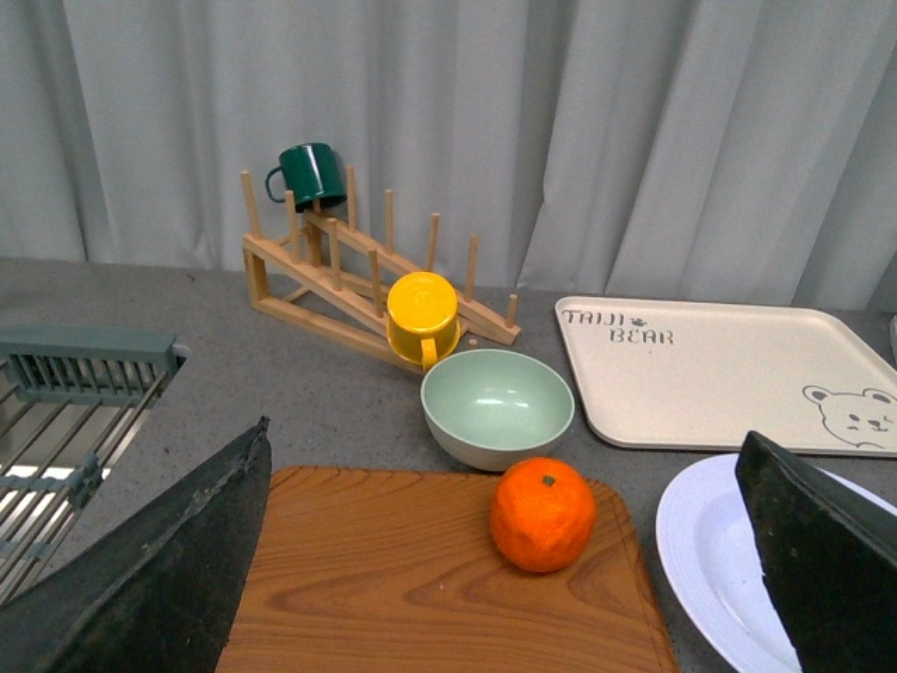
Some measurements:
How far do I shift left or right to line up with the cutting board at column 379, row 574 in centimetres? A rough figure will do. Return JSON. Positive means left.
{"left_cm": 6}
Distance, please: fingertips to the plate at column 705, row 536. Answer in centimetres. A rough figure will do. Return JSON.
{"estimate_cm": 40}
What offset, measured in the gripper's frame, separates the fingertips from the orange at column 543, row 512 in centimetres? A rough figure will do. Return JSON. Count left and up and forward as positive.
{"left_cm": -5, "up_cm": -21, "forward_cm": 19}
